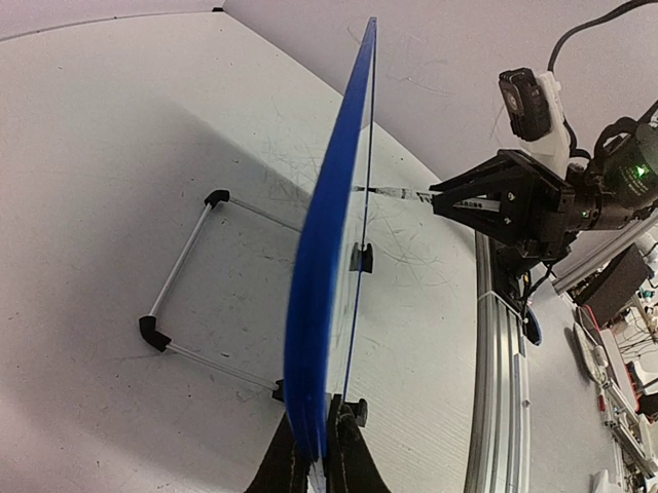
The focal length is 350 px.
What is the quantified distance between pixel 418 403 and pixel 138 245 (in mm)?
279

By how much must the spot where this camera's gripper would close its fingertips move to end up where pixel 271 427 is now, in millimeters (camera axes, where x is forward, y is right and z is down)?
(119, -33, 75)

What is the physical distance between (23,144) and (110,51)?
0.21m

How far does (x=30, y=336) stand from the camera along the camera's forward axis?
155mm

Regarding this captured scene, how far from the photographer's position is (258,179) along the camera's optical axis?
0.36 meters

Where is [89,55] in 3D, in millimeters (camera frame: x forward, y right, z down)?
(325, -283, -226)

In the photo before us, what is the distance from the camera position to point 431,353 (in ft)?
1.14

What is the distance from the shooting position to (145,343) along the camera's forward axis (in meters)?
0.20

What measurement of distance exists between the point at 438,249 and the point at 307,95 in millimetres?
340

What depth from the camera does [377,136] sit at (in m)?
0.63

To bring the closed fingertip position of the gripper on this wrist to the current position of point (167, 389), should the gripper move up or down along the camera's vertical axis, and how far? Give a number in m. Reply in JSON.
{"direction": "down", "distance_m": 0.041}

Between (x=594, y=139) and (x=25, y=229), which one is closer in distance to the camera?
(x=25, y=229)

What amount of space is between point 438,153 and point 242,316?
1.916 ft

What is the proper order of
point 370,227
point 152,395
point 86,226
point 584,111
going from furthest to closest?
point 584,111 > point 370,227 > point 86,226 > point 152,395

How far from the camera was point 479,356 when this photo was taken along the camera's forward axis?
394 millimetres

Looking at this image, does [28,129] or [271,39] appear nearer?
[28,129]

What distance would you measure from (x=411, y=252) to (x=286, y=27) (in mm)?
555

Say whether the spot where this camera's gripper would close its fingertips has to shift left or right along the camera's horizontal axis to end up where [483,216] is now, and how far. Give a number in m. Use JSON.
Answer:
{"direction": "right", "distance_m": 0.136}

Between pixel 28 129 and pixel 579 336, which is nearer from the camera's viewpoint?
pixel 28 129

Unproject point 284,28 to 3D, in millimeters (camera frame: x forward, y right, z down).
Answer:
(661, -78, -459)

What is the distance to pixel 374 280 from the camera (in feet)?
1.21

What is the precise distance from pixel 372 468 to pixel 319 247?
1.98 inches

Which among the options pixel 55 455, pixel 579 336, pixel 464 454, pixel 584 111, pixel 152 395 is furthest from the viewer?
pixel 579 336

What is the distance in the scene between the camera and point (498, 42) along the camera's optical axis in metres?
0.53

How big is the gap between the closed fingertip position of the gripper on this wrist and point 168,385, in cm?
14.3

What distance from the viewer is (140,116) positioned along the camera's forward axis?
31.6 cm

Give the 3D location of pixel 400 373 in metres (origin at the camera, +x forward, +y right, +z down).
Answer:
(0.308, 0.076, 0.126)
